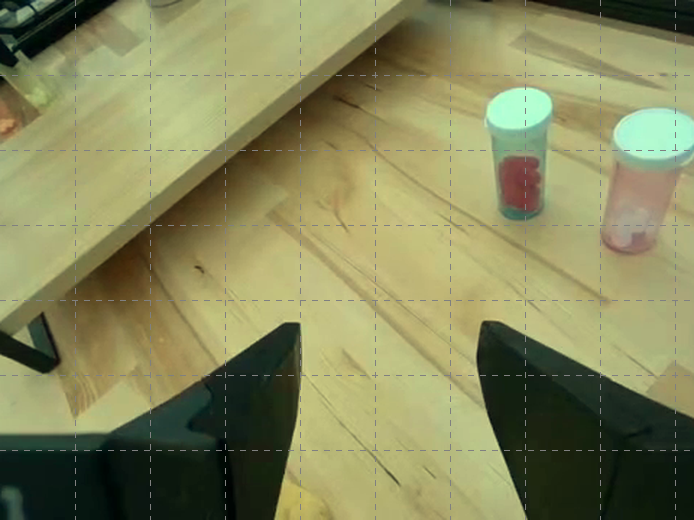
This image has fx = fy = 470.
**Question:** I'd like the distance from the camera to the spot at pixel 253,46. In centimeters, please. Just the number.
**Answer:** 33.6

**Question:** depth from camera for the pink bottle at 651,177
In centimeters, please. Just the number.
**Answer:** 17.2

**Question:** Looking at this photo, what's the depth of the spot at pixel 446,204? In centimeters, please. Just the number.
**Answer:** 26.1

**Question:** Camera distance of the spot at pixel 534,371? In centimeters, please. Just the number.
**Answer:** 7.9

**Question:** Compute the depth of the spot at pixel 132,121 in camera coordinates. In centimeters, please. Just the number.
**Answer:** 32.9

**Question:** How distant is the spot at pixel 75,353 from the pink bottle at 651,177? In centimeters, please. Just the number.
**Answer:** 30.9

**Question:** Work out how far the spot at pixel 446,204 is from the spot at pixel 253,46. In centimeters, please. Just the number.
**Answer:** 18.8

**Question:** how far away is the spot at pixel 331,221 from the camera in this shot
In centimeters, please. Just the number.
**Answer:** 27.9

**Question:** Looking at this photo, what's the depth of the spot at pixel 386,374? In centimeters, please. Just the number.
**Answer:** 21.7

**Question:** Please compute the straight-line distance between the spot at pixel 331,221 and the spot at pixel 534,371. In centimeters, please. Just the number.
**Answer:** 20.8

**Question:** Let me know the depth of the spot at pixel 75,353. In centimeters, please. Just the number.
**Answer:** 28.2

